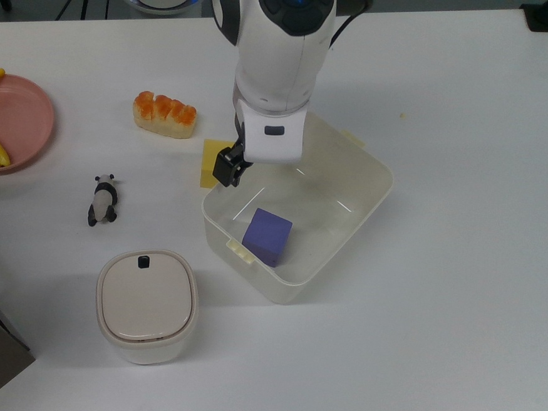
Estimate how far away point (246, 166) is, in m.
0.740
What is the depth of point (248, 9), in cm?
50.8
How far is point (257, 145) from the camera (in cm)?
60.4
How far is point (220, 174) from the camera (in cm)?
74.7
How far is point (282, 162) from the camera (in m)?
0.611
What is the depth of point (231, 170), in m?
0.714
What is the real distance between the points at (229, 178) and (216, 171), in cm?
2.1
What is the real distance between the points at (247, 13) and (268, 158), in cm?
15.5
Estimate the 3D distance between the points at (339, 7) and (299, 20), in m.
0.121
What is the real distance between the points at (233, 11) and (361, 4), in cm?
14.0
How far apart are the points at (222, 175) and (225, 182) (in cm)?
1.3
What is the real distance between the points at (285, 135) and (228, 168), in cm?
12.0
